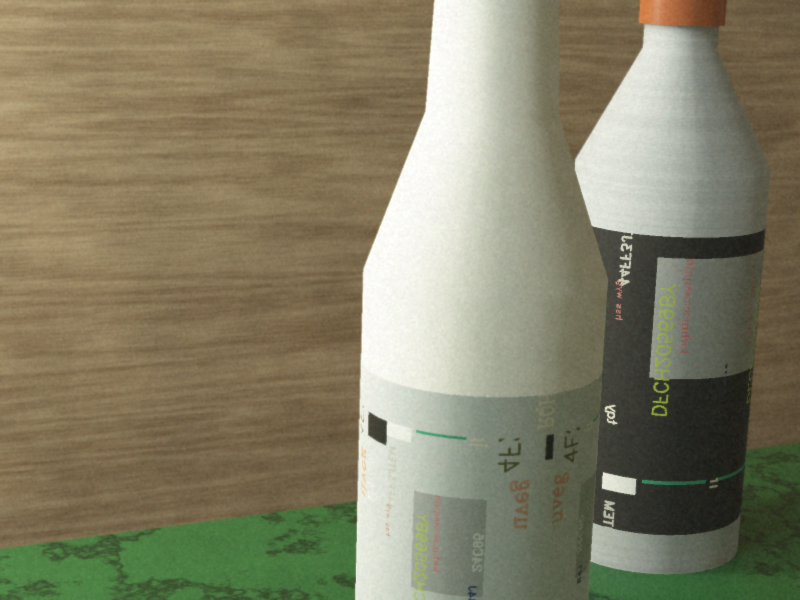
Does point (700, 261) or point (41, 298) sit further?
point (41, 298)

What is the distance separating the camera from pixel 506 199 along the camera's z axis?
33.4 centimetres

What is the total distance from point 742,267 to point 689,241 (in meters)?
0.02

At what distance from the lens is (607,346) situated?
0.52 metres

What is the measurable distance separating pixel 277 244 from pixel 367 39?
0.14m

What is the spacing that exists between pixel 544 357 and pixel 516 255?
25 mm

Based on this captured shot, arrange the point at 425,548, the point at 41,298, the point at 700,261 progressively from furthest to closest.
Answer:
the point at 41,298 > the point at 700,261 > the point at 425,548

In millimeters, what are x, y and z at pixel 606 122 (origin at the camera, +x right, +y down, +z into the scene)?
(73, -63, 517)

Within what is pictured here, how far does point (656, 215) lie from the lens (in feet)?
1.64

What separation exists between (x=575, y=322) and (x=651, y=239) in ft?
0.55

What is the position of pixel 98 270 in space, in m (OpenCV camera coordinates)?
(-0.174, -0.017, 0.845)

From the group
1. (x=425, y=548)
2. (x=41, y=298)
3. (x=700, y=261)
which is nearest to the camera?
(x=425, y=548)

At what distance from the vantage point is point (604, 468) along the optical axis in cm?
52.6

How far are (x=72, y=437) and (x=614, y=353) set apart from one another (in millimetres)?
441

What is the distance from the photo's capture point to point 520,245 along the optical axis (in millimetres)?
334

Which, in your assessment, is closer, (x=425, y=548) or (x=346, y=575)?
(x=425, y=548)

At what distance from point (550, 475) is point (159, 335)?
553 millimetres

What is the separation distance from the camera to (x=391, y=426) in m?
0.35

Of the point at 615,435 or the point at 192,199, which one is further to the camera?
the point at 192,199

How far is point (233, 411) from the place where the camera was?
899 mm

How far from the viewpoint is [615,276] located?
510 mm

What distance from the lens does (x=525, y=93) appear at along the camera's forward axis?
1.105 ft

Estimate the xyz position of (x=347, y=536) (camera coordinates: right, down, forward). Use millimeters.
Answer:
(-20, 89, 553)
